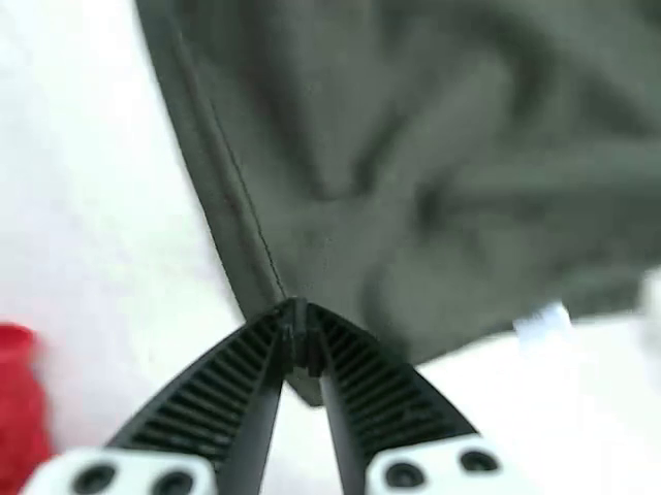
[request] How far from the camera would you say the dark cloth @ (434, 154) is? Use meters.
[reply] 0.155 m.
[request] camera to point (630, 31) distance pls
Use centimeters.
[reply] That's 14.1 cm.
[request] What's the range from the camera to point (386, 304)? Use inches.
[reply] Looks like 6.6 in.
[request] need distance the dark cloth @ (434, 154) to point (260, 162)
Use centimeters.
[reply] Roughly 5.9 cm in a straight line.
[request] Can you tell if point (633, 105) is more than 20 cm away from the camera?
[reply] no
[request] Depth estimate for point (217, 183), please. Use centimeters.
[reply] It's 16.4 cm away.
